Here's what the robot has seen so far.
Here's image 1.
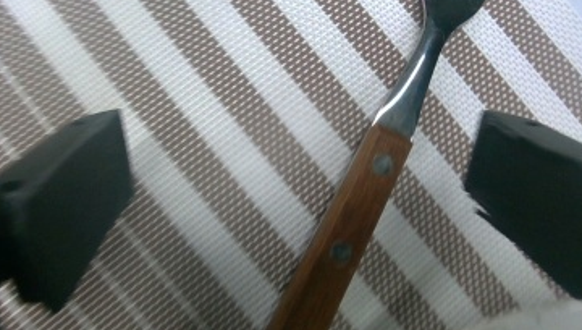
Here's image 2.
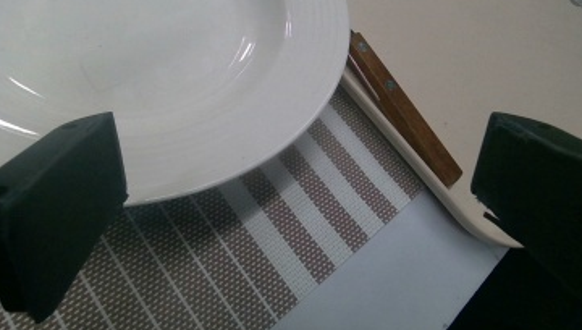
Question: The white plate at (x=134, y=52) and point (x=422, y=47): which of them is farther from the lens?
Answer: Point (x=422, y=47) is more distant.

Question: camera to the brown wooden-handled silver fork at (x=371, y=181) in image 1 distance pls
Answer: 10.3 centimetres from the camera.

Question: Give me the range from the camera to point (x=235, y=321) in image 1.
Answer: Its depth is about 10.7 centimetres.

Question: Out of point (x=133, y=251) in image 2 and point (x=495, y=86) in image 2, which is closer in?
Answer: Point (x=133, y=251) in image 2 is closest.

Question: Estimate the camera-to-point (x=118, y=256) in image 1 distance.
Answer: Looks like 10.4 centimetres.

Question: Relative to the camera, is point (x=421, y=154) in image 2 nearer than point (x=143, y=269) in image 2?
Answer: No

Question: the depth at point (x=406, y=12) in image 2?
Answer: Somewhere near 23.7 centimetres.

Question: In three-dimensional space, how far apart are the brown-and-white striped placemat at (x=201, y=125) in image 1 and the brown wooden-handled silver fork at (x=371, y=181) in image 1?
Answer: I'd say 5.4 centimetres.

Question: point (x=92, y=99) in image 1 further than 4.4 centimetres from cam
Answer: Yes

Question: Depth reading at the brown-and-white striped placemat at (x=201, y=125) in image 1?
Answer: The camera is 10.8 centimetres from the brown-and-white striped placemat at (x=201, y=125) in image 1.

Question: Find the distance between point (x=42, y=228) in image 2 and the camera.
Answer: 5.9 centimetres.

